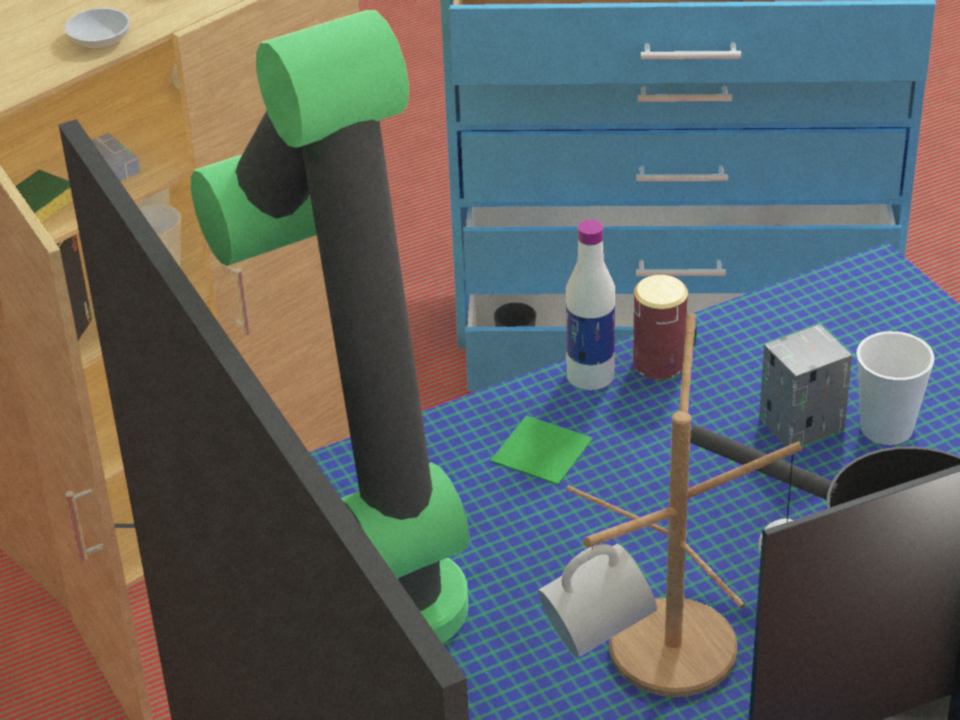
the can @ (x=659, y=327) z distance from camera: 2.60 meters
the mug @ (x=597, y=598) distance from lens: 2.08 meters
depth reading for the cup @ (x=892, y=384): 2.48 meters
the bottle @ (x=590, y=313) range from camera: 2.57 meters
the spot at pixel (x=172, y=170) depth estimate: 3.10 meters
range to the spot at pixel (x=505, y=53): 3.32 meters
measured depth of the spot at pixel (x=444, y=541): 2.25 meters
